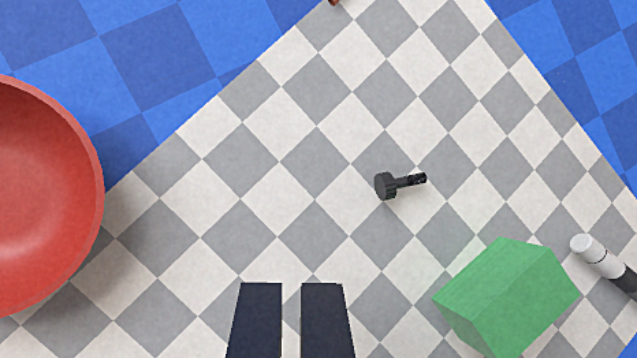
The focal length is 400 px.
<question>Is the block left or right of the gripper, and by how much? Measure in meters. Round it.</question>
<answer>right by 0.10 metres</answer>
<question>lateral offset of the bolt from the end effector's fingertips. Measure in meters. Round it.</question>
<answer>right by 0.05 metres</answer>
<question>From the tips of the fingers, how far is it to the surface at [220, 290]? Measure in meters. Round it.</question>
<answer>~0.07 metres</answer>
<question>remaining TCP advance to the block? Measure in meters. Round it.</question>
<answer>~0.05 metres</answer>
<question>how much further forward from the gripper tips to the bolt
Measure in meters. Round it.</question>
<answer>~0.08 metres</answer>
